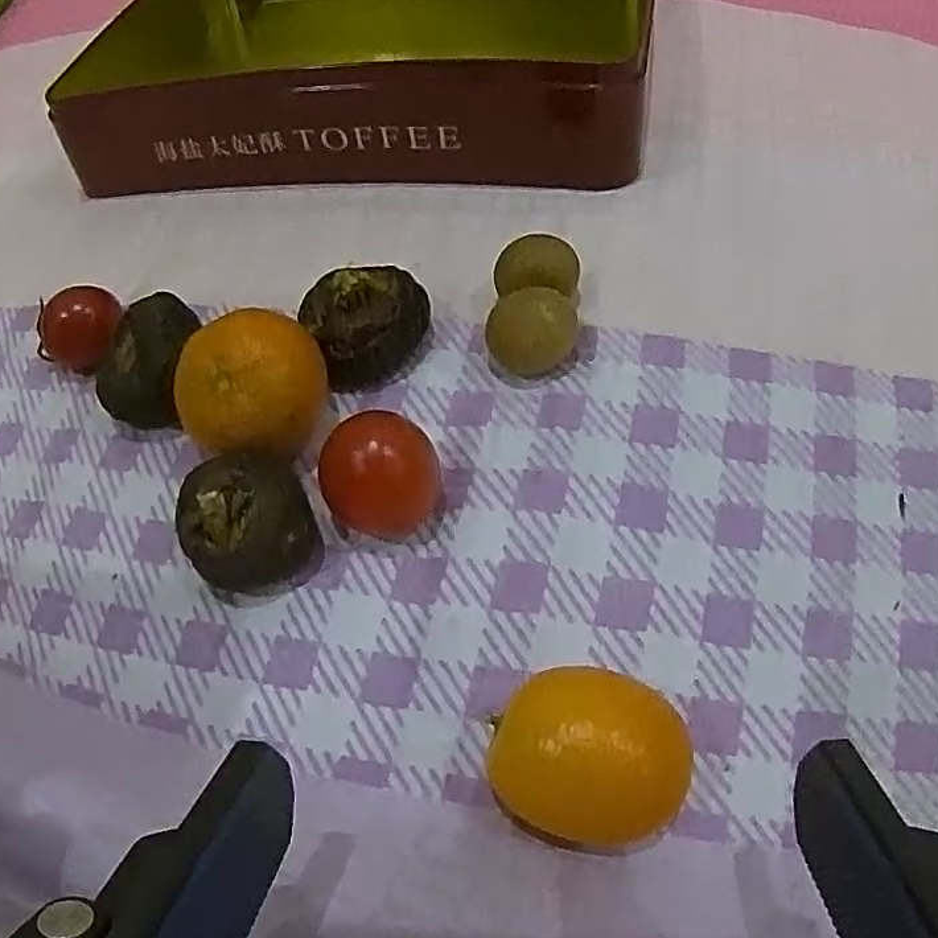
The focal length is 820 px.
A grasp on the orange seen at column 592, row 757 requires a jaw opening of about 40 mm.
Taking depth into account, the dark wrinkled fruit seen at column 365, row 316 and the orange seen at column 592, row 757 are 134 mm apart.
Checking the orange seen at column 592, row 757 against the dark wrinkled fruit seen at column 365, row 316, the farther from the camera turns out to be the dark wrinkled fruit.
